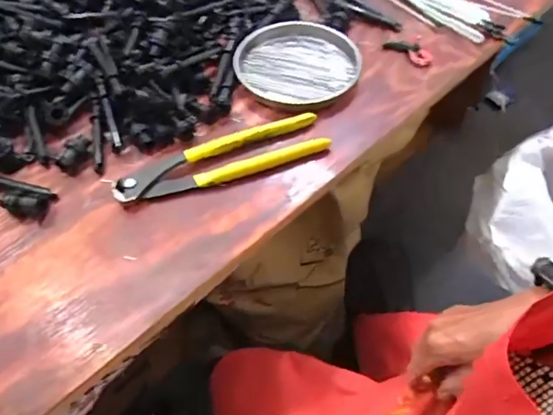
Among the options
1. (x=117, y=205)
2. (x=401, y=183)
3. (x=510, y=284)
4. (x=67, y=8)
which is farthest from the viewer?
(x=401, y=183)

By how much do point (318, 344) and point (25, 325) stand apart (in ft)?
2.463

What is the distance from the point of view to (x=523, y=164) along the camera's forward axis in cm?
60.1

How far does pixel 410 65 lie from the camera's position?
0.512 m

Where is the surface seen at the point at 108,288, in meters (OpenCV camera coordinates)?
(-0.136, 0.066, 0.371)

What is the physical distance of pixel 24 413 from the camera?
0.320 m

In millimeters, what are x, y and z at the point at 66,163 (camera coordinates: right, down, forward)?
(-196, -41, 426)

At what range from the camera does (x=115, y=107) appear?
44.9 cm

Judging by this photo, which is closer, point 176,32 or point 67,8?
point 176,32

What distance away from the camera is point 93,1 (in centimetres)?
55.0

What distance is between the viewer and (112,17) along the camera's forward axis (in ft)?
1.706

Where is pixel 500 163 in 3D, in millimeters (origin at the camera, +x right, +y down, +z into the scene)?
(346, -69, 702)

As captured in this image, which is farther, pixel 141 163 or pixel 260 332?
pixel 260 332

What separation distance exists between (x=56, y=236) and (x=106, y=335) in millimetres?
108

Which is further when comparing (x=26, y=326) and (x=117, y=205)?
(x=117, y=205)

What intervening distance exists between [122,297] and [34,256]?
0.291ft

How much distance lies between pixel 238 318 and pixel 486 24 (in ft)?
2.313

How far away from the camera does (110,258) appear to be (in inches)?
15.06

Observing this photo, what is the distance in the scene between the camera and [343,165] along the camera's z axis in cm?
45.1

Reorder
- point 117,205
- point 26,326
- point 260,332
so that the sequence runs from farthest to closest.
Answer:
point 260,332 → point 117,205 → point 26,326

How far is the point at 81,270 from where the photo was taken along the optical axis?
14.88 inches

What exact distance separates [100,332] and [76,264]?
6.5 centimetres

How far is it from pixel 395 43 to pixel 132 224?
1.182 feet
